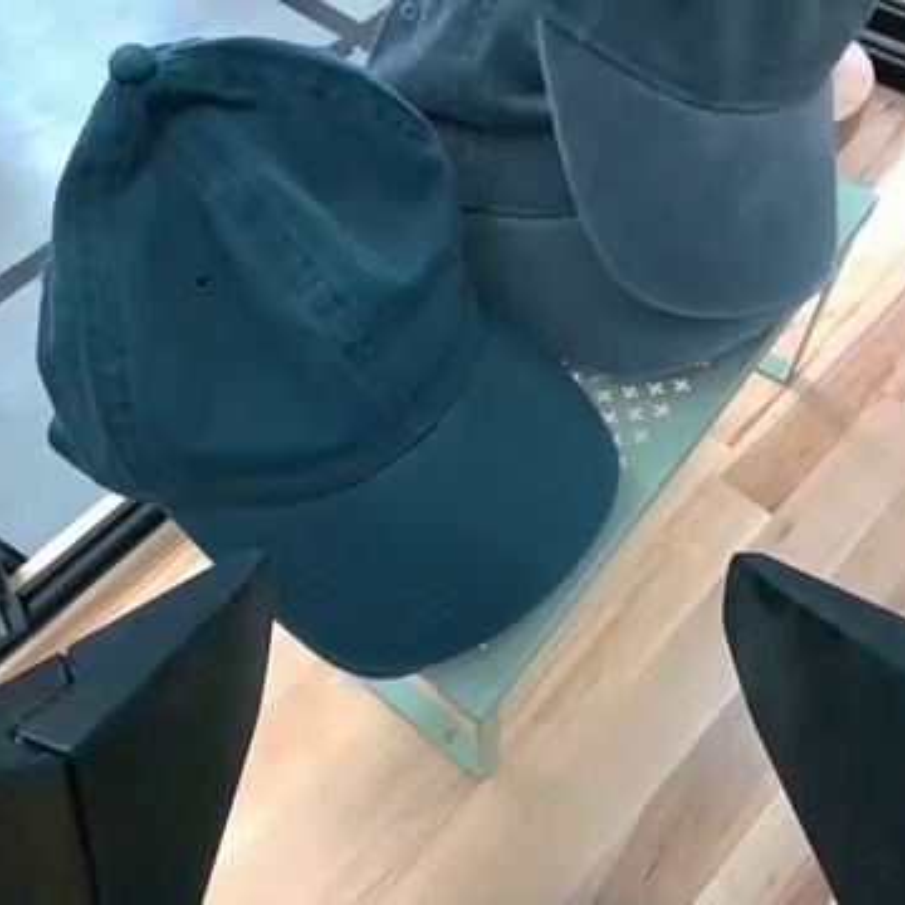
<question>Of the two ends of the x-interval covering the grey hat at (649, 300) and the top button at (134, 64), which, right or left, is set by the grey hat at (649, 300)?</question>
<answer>Right</answer>
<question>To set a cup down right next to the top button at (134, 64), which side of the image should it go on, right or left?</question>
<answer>Left</answer>
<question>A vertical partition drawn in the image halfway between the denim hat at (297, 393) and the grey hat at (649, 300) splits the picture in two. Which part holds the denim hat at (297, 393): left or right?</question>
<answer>Left</answer>
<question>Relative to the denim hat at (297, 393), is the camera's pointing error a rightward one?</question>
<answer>Yes</answer>
